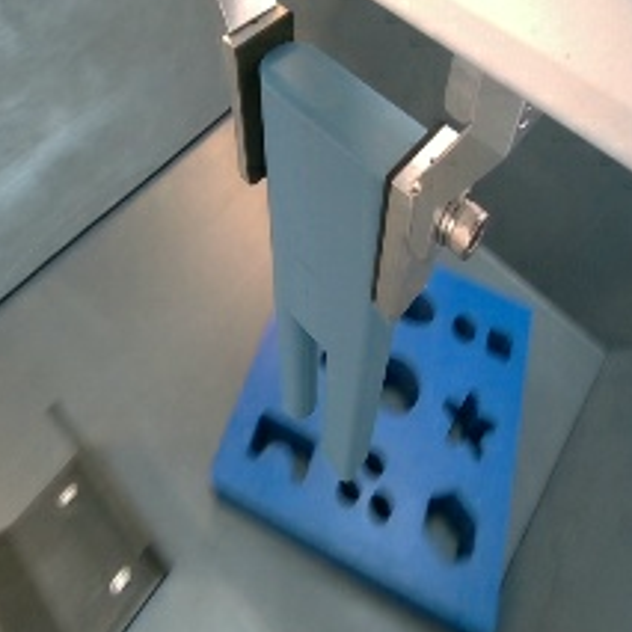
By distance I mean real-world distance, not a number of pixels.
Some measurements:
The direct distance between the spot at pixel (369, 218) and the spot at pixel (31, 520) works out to 15.7 inches.
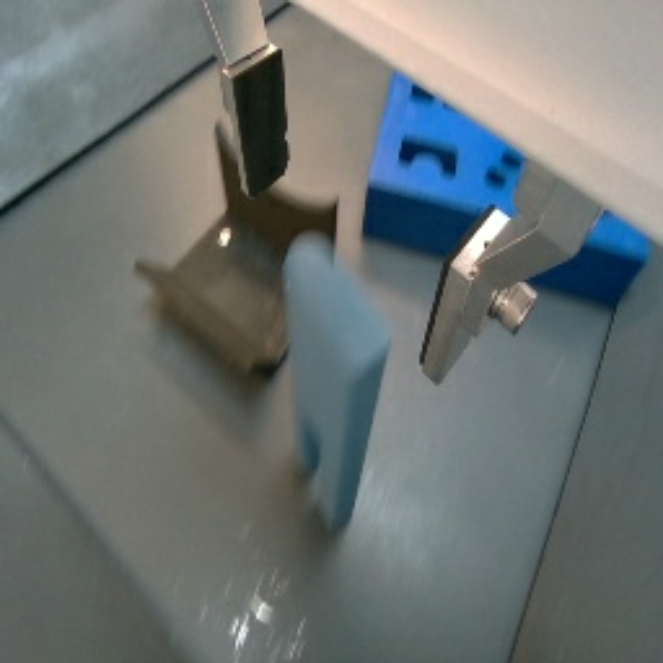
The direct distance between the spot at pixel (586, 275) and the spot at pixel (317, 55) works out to 14.9 inches.
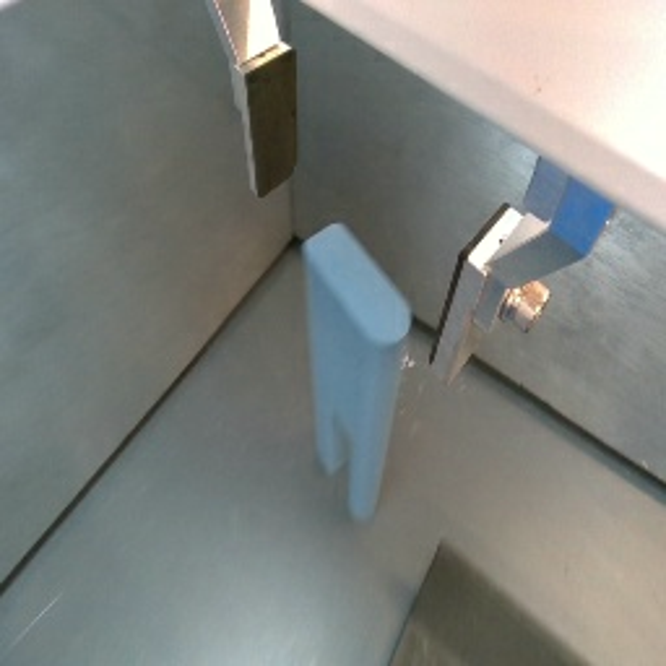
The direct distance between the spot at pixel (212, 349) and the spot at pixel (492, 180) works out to 9.4 inches.
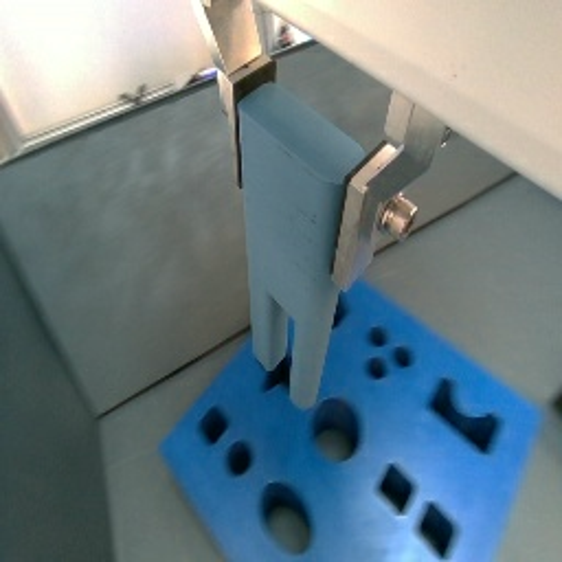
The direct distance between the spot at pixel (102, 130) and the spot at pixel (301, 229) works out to 11.8 inches.
